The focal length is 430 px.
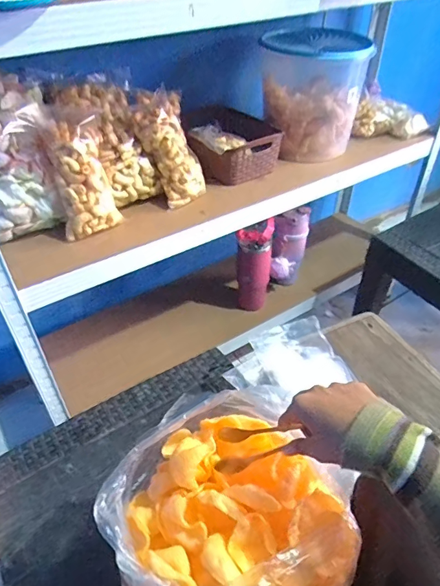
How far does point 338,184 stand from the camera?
3.658 ft

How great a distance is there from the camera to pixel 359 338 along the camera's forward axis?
0.841m

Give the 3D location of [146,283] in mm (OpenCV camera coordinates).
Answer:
(-210, -27, 1243)

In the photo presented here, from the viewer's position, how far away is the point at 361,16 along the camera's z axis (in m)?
1.242

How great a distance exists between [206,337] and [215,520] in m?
0.859

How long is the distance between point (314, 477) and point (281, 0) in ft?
2.649

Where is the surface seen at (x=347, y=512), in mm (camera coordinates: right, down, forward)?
(122, 211, 416)

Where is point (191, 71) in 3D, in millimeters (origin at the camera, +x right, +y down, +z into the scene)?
(-67, -531, 1040)

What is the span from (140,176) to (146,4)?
0.341 metres

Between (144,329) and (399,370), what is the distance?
722 mm

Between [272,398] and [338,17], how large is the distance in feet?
4.025

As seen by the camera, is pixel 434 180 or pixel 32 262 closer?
pixel 32 262

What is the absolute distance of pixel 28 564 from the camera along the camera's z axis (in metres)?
0.558

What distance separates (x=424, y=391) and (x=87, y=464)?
1.863ft

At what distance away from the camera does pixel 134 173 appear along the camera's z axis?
0.876 metres

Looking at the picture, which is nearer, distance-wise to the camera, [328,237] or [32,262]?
[32,262]

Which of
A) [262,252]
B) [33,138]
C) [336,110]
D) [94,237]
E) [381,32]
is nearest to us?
[33,138]

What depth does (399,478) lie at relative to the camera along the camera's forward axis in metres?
0.333

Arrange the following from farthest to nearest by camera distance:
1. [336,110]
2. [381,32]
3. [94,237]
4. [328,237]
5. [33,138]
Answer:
[328,237] → [381,32] → [336,110] → [94,237] → [33,138]

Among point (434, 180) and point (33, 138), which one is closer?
point (33, 138)

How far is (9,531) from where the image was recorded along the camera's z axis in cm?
59.3

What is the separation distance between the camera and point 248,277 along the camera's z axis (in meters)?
1.171

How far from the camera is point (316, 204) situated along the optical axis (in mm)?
1600
